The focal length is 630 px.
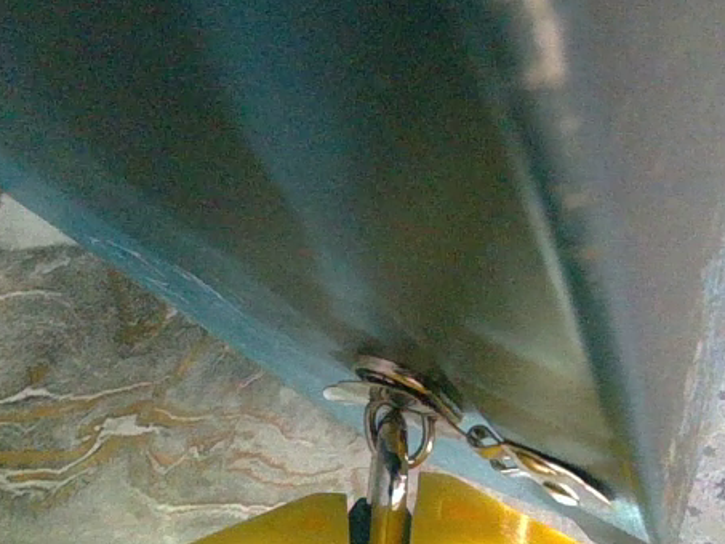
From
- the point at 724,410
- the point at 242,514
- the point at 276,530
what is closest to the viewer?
the point at 276,530

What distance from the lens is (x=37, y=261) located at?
0.274ft

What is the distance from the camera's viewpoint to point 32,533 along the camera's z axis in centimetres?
9.0

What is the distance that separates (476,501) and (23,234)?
0.068m

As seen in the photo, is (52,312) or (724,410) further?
(724,410)

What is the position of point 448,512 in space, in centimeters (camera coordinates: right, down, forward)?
(1.1, 3.0, 7.8)

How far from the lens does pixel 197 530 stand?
119mm

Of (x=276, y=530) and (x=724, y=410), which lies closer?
(x=276, y=530)

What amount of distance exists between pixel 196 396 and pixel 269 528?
0.042 meters

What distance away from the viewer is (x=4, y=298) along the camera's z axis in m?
0.081

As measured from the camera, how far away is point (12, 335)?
0.270ft

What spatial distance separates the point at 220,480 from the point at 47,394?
4.4cm

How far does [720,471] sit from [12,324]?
2.177 feet

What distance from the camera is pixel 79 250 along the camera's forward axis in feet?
0.290

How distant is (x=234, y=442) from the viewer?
123mm

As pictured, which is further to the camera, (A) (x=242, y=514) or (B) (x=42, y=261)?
(A) (x=242, y=514)

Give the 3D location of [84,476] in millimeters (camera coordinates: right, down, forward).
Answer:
(-43, 31, 96)

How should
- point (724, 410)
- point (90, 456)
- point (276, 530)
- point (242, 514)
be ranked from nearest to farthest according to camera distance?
1. point (276, 530)
2. point (90, 456)
3. point (242, 514)
4. point (724, 410)

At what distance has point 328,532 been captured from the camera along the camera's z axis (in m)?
0.074

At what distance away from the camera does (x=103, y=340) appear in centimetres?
9.4

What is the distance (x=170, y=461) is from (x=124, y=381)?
0.020 meters

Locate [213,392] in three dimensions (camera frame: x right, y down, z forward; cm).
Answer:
(-2.7, 2.2, 11.5)

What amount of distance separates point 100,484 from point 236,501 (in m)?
0.035
